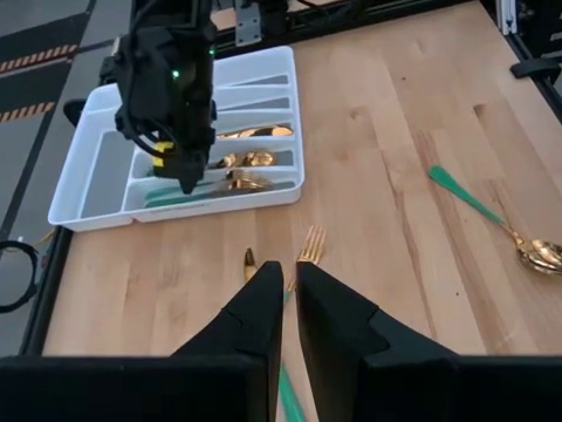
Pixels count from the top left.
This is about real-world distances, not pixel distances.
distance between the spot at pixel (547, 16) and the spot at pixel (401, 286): 62.5 cm
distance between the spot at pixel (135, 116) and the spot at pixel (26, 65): 296.9 cm
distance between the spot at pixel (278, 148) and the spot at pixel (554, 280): 37.9 cm
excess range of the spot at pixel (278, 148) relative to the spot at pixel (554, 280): 16.4 cm
